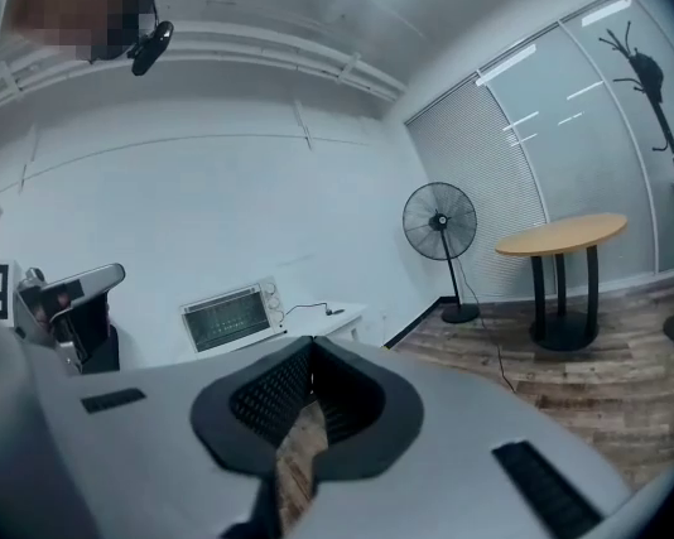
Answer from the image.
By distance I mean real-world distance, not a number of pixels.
Length of the straight line joining the spot at 337,298 and the spot at 408,251? Roughly is fine.
=> I'd say 3 feet.
Which one is deeper in the image, the spot at 153,159 or the fan at 441,222?
=> The fan at 441,222.
Depth reading at the spot at 412,258? Roughly is fine.
=> 7 feet from the camera.
Tell me the distance from the viewpoint to the spot at 393,140. Roughly is fine.
=> I'd say 7 feet.
whats closer to the camera the spot at 337,298 or the spot at 408,251
=> Going with the spot at 337,298.
How far into the scene is the spot at 317,259, counting from the camera? Roughly is fine.
=> The camera is 5 feet from the spot at 317,259.
What distance is the spot at 249,95 from the camera at? Roughly is fine.
=> I'd say 4 feet.
